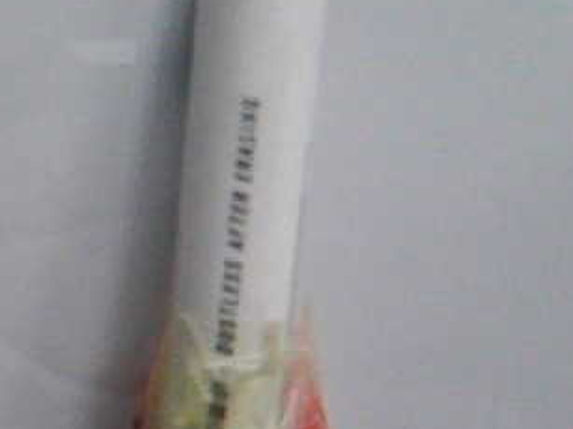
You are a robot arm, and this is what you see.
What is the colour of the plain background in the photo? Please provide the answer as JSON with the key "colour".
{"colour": "grey"}

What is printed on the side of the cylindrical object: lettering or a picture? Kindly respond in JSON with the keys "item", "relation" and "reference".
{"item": "lettering", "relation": "on", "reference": "cylindrical object"}

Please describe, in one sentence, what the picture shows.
The picture shows a slightly blurred close-up of a white cylindrical object with dark lettering along its side, with translucent yellowish and red material at its lower end, against a plain grey background.

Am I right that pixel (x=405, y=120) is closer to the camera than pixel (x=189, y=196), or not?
nope

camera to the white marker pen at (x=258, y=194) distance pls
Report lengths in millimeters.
approx. 99 millimeters

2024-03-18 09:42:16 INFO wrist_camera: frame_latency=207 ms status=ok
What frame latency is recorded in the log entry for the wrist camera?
207 ms

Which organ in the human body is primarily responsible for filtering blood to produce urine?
The kidney

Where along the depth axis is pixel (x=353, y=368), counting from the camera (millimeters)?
approx. 144 millimeters

